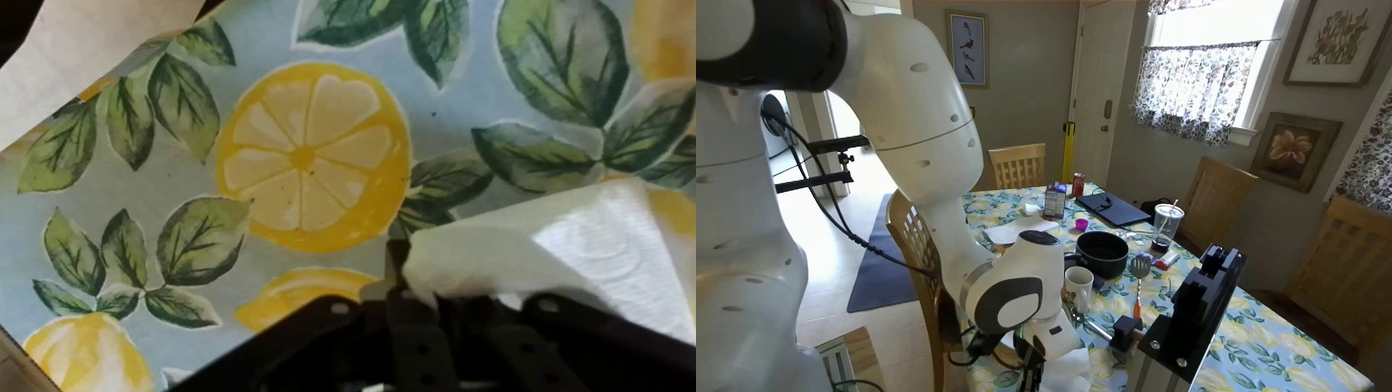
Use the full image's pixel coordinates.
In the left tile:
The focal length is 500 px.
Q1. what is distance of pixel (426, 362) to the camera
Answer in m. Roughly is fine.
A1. 0.09 metres

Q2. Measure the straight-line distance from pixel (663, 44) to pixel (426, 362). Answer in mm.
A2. 145 millimetres

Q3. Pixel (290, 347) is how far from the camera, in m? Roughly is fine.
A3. 0.10 metres

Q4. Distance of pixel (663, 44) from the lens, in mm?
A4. 173 millimetres

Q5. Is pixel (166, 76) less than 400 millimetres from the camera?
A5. yes

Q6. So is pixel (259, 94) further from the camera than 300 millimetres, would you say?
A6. no

